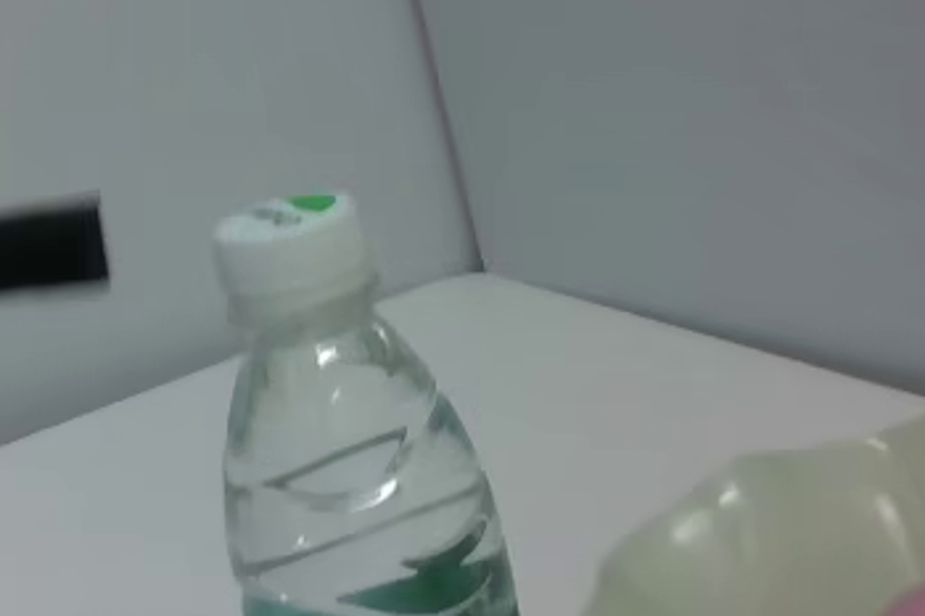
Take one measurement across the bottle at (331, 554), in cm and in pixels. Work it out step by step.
True size: about 5.6 cm
Edges: (238, 576), (496, 517)
Size in pixels = sqrt((496 - 238)^2 + (576 - 517)^2) = 265 px
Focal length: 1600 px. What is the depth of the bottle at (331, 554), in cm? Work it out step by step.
Depth = focal length * true size / size in pixels = 1600 * 5.6 / 265 = 33.8 cm
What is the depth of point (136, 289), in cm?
79.9
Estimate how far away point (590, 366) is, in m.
0.689
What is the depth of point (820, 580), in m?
0.422
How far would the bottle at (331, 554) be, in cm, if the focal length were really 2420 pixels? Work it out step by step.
Depth = focal length * true size / size in pixels = 2420 * 5.6 / 265 = 51.1 cm
